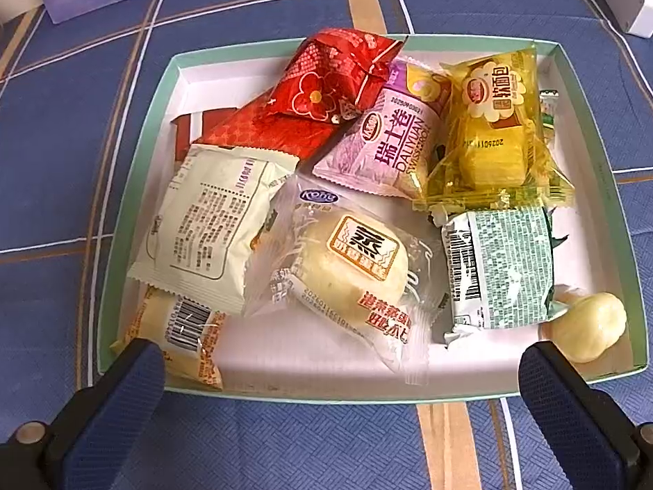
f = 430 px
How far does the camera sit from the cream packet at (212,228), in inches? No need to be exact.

8

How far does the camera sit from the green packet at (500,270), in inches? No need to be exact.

7

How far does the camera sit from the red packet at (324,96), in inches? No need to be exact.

10

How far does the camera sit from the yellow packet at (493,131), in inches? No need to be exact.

7

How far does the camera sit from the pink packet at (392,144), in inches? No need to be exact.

9

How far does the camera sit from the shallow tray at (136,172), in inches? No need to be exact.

10

